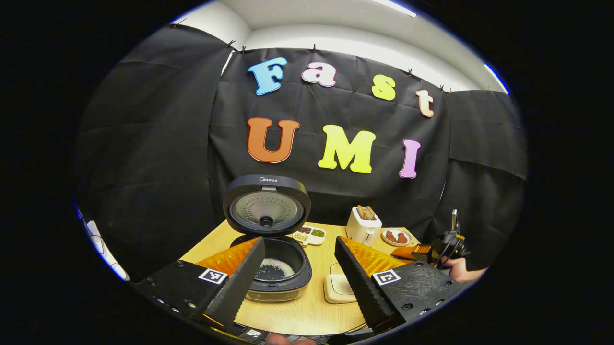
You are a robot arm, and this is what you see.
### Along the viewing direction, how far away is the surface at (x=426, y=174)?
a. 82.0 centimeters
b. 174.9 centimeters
a.

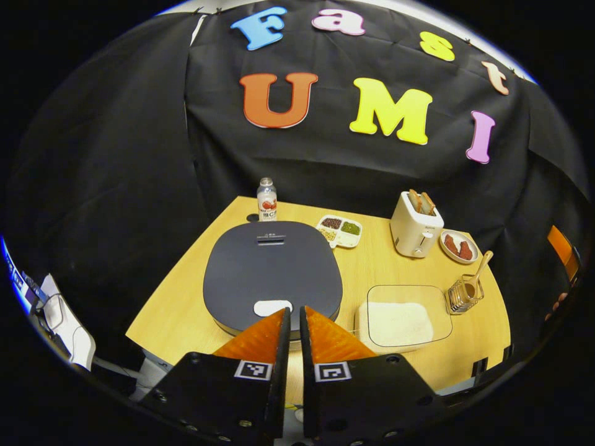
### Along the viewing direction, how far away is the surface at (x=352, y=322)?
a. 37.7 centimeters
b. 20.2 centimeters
a.

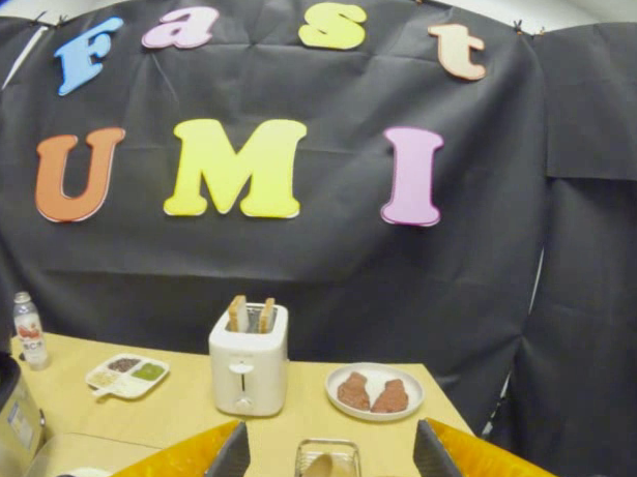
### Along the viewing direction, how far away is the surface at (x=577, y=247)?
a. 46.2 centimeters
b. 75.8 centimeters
b.

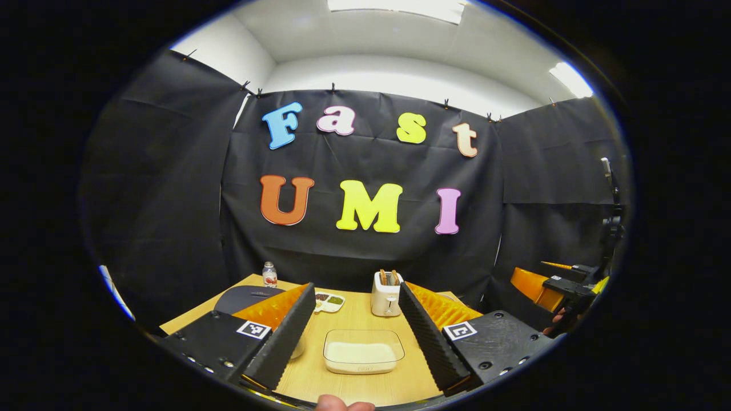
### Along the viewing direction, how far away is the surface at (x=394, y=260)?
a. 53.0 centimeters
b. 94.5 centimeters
b.

